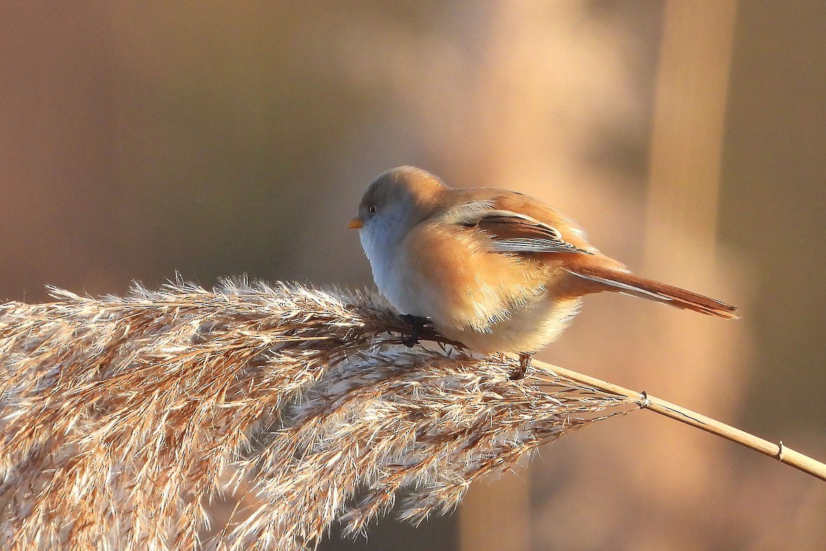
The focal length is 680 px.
Looking at the bird, how wide is it? Tell me briefly.
5.4 cm, roughly.
Please report the distance between the lens and the bird. Tell me briefly.
23.0 cm or so.
